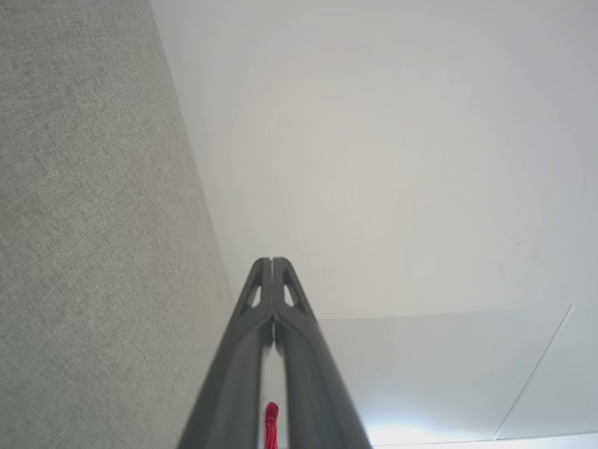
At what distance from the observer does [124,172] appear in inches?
8.62

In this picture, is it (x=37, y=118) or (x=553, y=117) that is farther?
(x=553, y=117)

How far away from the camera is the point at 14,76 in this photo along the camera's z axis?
135mm

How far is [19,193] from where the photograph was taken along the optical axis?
5.36 inches

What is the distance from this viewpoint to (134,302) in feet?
0.723

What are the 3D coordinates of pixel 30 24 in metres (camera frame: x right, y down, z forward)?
(-0.144, -0.108, 0.145)

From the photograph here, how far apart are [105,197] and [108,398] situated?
0.131 m

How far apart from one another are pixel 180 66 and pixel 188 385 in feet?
1.520

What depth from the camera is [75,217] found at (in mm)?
170

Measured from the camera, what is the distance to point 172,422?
257 millimetres

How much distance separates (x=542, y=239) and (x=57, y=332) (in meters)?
0.731

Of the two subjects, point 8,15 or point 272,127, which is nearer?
point 8,15

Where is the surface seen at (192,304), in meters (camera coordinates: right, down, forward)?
(-0.111, 0.083, 0.311)

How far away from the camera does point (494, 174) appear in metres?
0.536

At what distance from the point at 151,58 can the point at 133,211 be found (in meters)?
0.167

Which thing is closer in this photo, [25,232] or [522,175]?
[25,232]

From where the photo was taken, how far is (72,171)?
17.0cm
